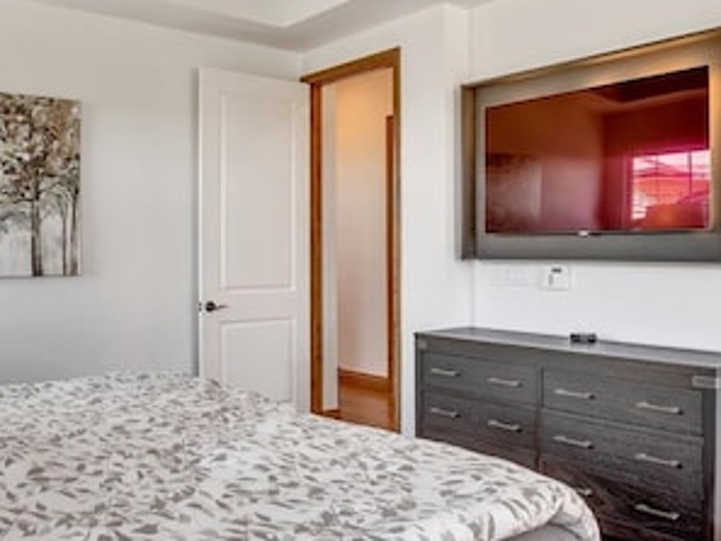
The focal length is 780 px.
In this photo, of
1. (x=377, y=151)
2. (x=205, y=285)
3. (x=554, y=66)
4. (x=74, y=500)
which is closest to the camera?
(x=74, y=500)

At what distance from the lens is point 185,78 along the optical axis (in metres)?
4.34

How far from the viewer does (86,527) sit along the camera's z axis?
135 cm

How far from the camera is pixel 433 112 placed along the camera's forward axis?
13.3 feet

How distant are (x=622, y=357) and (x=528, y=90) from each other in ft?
4.50

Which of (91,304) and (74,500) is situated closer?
(74,500)

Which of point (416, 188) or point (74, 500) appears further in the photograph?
point (416, 188)

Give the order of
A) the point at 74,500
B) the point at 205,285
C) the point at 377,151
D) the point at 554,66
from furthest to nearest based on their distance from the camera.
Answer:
the point at 377,151, the point at 205,285, the point at 554,66, the point at 74,500

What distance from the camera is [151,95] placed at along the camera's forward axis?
166 inches

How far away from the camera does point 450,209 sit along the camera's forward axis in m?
4.02

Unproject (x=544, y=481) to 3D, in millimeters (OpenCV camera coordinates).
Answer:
(388, 447, 1693)

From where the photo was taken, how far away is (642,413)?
2.96m

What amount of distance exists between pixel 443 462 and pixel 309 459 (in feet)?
0.99

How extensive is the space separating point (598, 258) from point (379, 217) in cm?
329

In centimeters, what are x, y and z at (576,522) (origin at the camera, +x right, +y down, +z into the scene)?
(45, 53, 169)

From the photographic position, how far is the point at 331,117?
5262mm

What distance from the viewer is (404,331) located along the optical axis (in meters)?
4.22

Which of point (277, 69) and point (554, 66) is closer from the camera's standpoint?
point (554, 66)

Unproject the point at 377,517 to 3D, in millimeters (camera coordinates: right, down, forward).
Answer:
(28, 444, 1416)

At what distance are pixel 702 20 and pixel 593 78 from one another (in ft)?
1.53

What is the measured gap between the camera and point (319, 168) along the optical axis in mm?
4988

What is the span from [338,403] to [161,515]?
4.27 meters

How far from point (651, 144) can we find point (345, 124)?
379 cm
